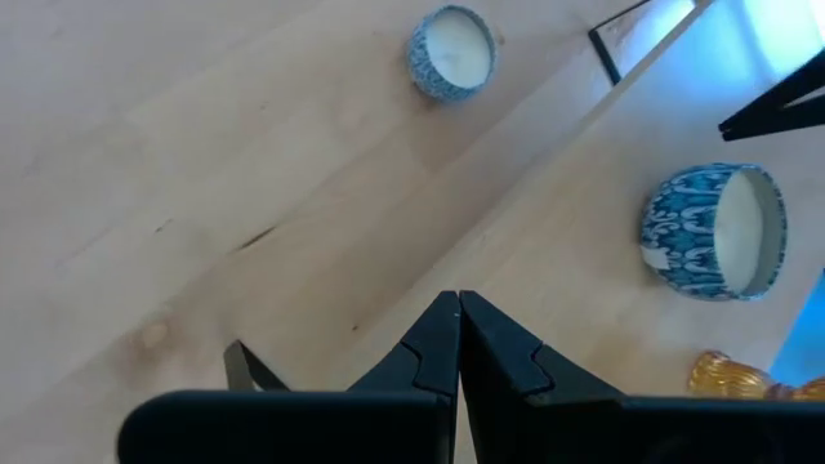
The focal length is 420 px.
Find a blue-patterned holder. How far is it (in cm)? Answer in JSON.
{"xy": [679, 213], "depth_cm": 17.6}
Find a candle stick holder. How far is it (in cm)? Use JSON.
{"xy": [723, 378], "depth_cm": 20.7}
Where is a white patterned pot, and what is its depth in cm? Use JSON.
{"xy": [451, 47], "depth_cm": 29.0}
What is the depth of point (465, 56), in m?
0.296
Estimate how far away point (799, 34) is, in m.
0.265
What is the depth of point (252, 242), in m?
0.260
